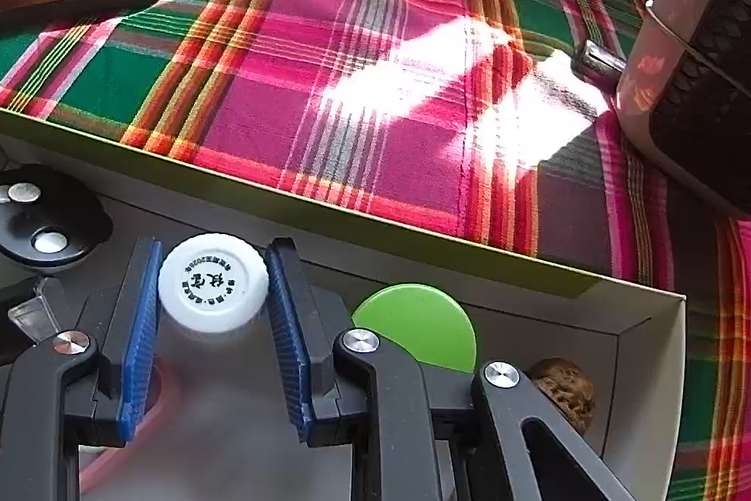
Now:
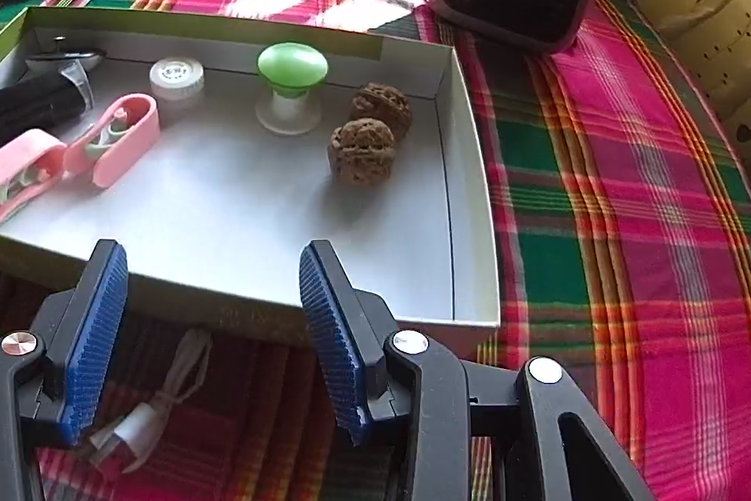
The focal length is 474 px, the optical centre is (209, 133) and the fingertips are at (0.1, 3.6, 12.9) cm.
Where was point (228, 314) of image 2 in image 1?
out of view
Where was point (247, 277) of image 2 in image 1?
out of view
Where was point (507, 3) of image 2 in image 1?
[726, 155]
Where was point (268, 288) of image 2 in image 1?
out of view
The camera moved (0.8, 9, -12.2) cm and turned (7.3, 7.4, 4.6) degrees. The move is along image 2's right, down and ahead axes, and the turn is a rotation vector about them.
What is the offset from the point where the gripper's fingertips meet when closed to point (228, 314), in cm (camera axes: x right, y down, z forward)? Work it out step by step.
Match in image 1: out of view, so can't triangulate
Estimated depth ≈ 14.0 cm
Right of the camera ≈ 0.6 cm
Down from the camera ≈ 5.6 cm
Offset = (right, down, depth) − fingertips = (0.6, 5.6, 14.0) − (0.1, 3.6, 12.9) = (0.5, 2.0, 1.1) cm
Between the fingers? no
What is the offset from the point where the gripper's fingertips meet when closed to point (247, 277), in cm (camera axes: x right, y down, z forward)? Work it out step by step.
Match in image 1: out of view, so can't triangulate
Estimated depth ≈ 17.4 cm
Right of the camera ≈ 1.5 cm
Down from the camera ≈ 5.5 cm
Offset = (right, down, depth) − fingertips = (1.5, 5.5, 17.4) − (0.1, 3.6, 12.9) = (1.4, 1.9, 4.5) cm
Between the fingers? no
